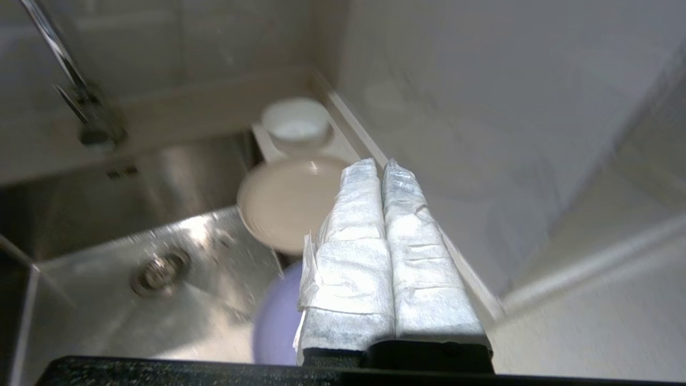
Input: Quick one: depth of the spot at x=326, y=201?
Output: It's 56 cm away.
